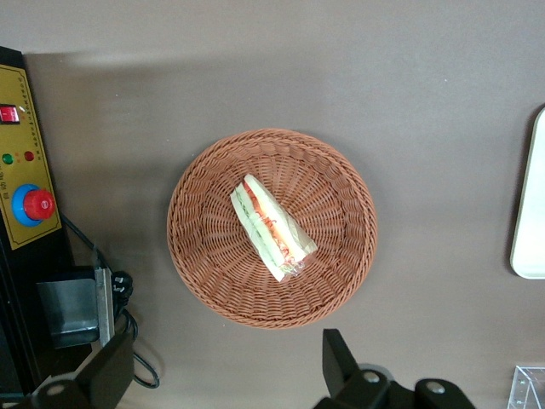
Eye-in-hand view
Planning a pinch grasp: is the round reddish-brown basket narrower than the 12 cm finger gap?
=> Nope.
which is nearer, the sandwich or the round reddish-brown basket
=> The sandwich.
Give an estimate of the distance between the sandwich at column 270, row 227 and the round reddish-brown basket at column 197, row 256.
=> Approximately 14.9 cm.
